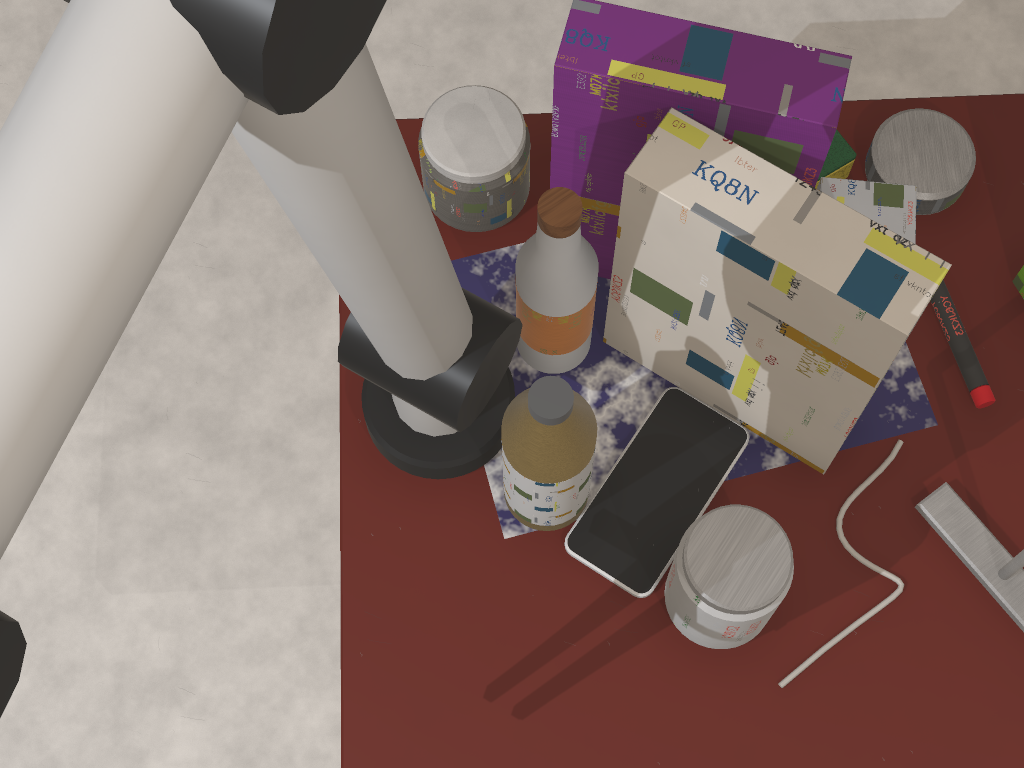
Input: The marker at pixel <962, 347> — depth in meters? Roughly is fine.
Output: 1.23
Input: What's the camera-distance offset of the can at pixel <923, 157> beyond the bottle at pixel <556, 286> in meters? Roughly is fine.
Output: 0.17
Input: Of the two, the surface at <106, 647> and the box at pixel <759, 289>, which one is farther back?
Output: surface at <106, 647>
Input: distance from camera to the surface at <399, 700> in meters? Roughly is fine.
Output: 1.15
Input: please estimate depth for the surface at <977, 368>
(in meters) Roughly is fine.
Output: 1.22
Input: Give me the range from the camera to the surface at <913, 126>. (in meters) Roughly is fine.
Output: 1.28
